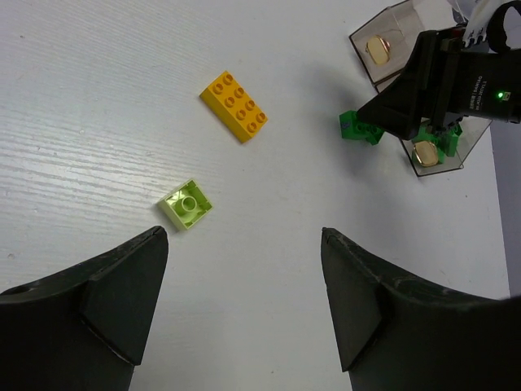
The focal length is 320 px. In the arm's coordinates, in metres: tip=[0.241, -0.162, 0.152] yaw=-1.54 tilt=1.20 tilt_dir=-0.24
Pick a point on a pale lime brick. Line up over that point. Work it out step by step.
Pale lime brick: pixel (186, 204)
Going straight down, the gripper lands at: (151, 250)
Error right in the image ≈ 0.022 m
Error up in the image ≈ 0.039 m
Image right, in the arm's axes = (cos(yaw), sin(yaw)) = (cos(-1.54), sin(-1.54)) = (0.031, -1.000)
Image up, in the arm's axes = (-sin(yaw), cos(yaw)) = (1.000, 0.031)
Move = error right × image right + error up × image up = 0.022 × (0.031, -1.000) + 0.039 × (1.000, 0.031) = (0.040, -0.021) m
Target = tip + move = (0.241, -0.162) + (0.040, -0.021) = (0.281, -0.183) m
Distance to move = √(0.040² + (-0.021)²) = 0.045 m
Lined up already (within 0.02 m)? 0.045 ≥ 0.02, so no
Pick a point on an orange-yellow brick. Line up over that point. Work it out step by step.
Orange-yellow brick: pixel (234, 106)
Going straight down, the gripper lands at: (151, 250)
Error right in the image ≈ 0.060 m
Error up in the image ≈ 0.138 m
Image right, in the arm's axes = (cos(yaw), sin(yaw)) = (cos(-1.54), sin(-1.54)) = (0.031, -1.000)
Image up, in the arm's axes = (-sin(yaw), cos(yaw)) = (1.000, 0.031)
Move = error right × image right + error up × image up = 0.060 × (0.031, -1.000) + 0.138 × (1.000, 0.031) = (0.140, -0.056) m
Target = tip + move = (0.241, -0.162) + (0.140, -0.056) = (0.381, -0.218) m
Distance to move = √(0.140² + (-0.056)²) = 0.151 m
Lined up already (within 0.02 m)? 0.151 ≥ 0.02, so no
